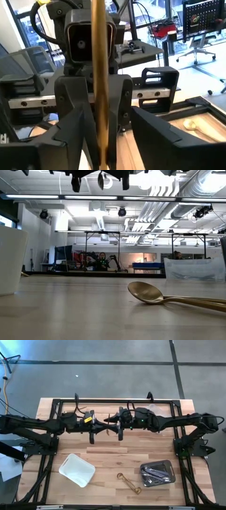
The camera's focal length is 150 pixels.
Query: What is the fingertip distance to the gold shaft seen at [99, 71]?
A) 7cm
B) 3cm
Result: B
